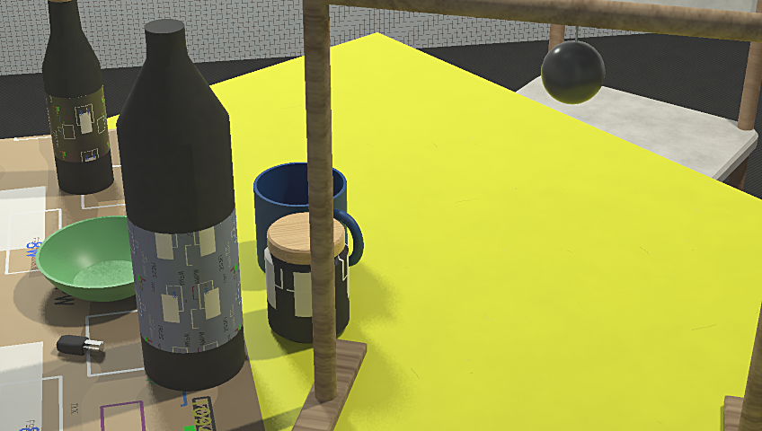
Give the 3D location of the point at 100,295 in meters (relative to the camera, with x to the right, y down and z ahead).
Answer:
(-0.256, 0.073, 1.132)

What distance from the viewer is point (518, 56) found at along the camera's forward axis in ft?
11.951

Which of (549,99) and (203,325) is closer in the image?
(203,325)

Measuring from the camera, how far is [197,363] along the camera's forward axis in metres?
1.037

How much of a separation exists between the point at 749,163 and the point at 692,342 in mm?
2056

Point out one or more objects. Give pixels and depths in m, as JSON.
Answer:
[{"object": "ball", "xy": [572, 72], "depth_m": 0.816}, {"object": "plug", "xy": [79, 346], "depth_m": 1.088}]

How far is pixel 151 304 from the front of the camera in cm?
101.6

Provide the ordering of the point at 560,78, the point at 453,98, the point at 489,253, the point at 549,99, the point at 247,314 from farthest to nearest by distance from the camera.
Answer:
the point at 549,99
the point at 453,98
the point at 489,253
the point at 247,314
the point at 560,78

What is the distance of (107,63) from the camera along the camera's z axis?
3553 mm

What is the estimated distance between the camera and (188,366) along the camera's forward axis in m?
1.038

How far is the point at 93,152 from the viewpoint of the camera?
4.352 ft

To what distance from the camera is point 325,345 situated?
992 mm

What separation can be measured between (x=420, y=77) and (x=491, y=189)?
309 millimetres

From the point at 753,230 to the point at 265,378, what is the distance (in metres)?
0.545

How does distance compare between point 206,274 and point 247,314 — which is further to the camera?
point 247,314

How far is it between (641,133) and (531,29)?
1617 mm

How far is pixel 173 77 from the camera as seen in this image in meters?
0.934

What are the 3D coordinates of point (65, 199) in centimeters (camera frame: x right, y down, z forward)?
(-34.0, -1.7, 133.7)
